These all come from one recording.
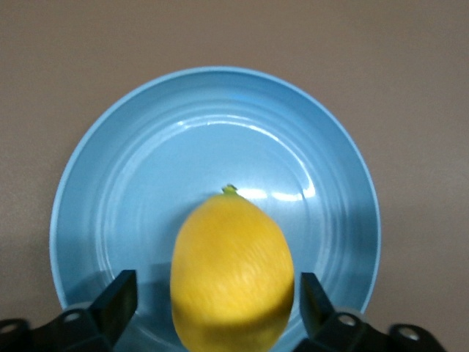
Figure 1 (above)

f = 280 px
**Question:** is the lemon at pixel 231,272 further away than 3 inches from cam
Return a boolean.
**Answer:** true

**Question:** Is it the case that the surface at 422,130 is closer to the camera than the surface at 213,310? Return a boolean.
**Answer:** false

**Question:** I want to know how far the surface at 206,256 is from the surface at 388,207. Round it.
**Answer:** 7 inches

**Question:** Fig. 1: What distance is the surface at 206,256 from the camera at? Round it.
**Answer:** 5 inches

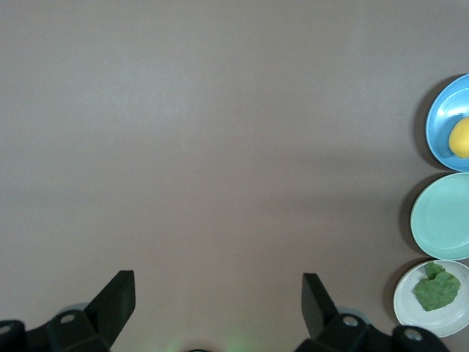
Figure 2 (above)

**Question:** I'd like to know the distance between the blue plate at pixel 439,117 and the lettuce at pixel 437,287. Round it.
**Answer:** 14 inches

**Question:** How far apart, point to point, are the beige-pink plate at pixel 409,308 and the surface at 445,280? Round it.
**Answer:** 4 inches

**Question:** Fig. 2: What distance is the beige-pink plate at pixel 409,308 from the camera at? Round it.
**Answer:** 26 inches

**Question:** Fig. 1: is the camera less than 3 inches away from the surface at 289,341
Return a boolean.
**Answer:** false

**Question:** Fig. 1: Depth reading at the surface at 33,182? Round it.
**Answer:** 7 inches

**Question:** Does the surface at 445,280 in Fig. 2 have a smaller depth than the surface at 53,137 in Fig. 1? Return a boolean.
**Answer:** false

